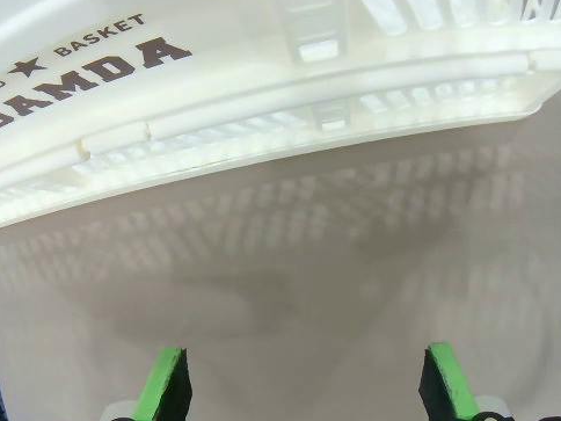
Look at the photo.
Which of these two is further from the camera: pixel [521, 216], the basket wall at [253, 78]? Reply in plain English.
Between pixel [521, 216] and the basket wall at [253, 78], the greater distance from the camera belongs to pixel [521, 216].

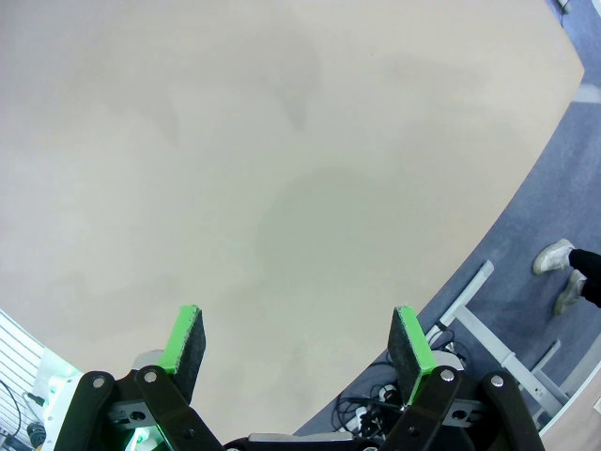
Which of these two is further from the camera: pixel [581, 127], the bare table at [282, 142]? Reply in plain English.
Between pixel [581, 127] and the bare table at [282, 142], the greater distance from the camera belongs to pixel [581, 127].

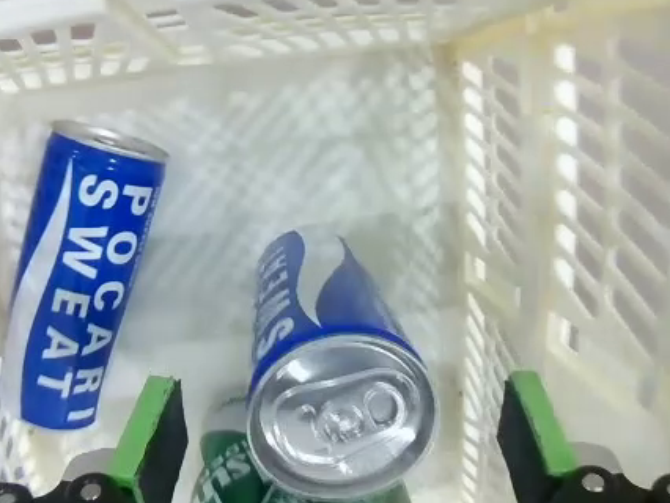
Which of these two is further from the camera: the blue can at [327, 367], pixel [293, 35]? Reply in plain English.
Between the blue can at [327, 367] and pixel [293, 35], the greater distance from the camera belongs to pixel [293, 35].

